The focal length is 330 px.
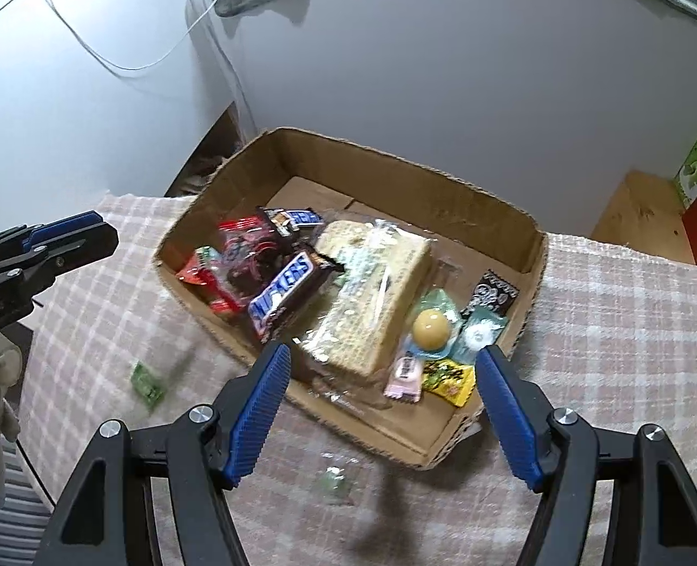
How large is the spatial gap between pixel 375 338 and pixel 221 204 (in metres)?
0.187

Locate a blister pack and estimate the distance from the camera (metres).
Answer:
(431, 324), 0.210 metres

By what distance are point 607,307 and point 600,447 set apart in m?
0.208

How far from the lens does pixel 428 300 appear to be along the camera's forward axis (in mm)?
233

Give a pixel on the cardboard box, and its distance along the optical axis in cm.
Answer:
(411,181), 24.0 cm

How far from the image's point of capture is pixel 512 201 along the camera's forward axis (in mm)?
760

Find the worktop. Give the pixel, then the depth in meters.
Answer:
(622,310), 0.203 meters

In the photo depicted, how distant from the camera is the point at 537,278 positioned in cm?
17.6

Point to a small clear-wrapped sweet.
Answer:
(336, 484)

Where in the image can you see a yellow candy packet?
(448,381)

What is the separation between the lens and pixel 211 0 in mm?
450

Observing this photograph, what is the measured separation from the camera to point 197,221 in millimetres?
269

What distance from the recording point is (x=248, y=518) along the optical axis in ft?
0.639

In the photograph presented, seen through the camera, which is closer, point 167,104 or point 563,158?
point 167,104

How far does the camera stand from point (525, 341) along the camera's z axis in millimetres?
217

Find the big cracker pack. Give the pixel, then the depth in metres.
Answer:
[373, 294], 0.215 metres

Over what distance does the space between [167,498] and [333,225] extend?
0.272 meters

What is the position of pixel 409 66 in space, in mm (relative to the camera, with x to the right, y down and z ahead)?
(108, -410, 531)

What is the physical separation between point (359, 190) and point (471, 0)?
1.408ft

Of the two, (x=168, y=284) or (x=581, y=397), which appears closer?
(x=581, y=397)

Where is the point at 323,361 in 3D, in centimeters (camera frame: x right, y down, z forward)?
(-1.6, 4.9, 20.4)

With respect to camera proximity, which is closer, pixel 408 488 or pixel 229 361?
pixel 408 488

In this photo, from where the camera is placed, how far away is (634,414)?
0.546 ft
